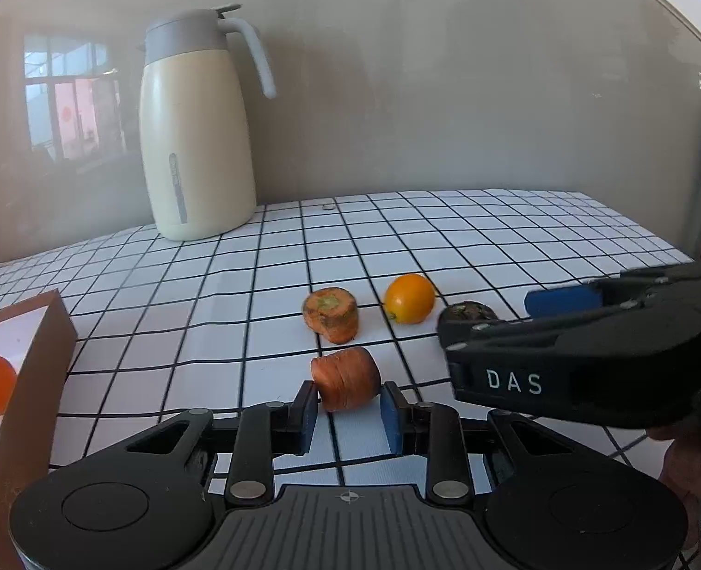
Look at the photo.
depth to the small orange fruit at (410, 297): 8.5 inches
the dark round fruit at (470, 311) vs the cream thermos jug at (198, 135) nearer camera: the dark round fruit
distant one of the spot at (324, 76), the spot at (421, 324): the spot at (324, 76)
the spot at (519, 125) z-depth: 19.2 inches
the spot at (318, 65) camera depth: 16.0 inches
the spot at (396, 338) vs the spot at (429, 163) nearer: the spot at (396, 338)
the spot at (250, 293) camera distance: 10.7 inches
